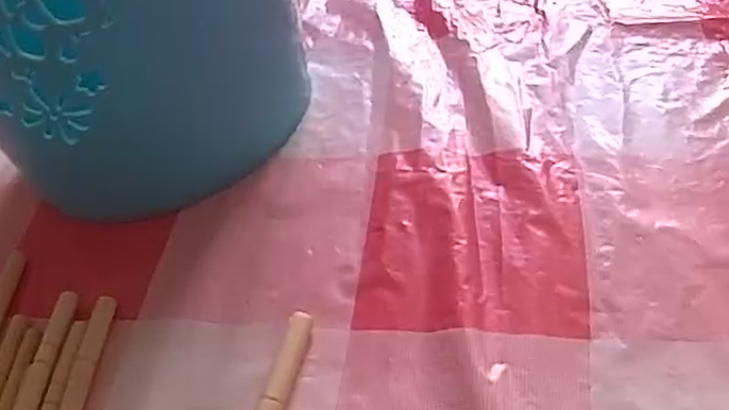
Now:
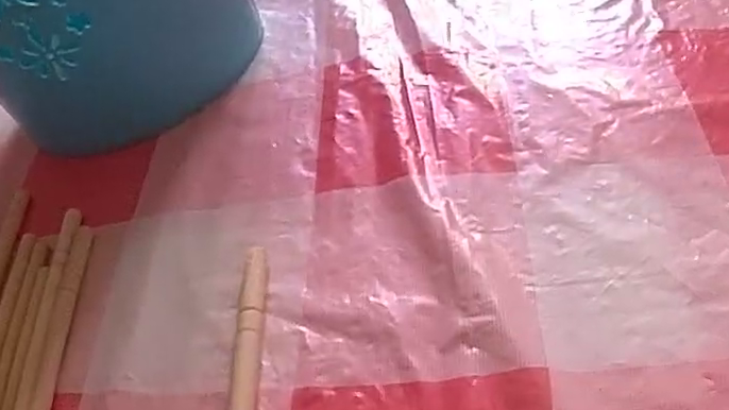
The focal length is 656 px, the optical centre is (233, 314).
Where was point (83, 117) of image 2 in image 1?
[91, 183]
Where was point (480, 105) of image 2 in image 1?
[557, 240]
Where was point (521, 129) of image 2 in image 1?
[601, 280]
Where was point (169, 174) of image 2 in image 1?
[184, 268]
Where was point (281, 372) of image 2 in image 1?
out of view
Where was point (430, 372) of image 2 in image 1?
out of view
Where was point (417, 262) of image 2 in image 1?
out of view
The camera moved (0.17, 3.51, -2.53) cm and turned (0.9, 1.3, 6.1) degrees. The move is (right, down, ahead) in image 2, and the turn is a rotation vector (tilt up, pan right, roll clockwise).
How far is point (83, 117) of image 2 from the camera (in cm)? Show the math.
Same point in image 1: (91, 183)
Lens distortion: too large to triangulate
Depth by eye: about 20.2 cm
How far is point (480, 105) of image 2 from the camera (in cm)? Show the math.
Same point in image 1: (557, 240)
Lens distortion: too large to triangulate
Depth by eye: about 16.7 cm
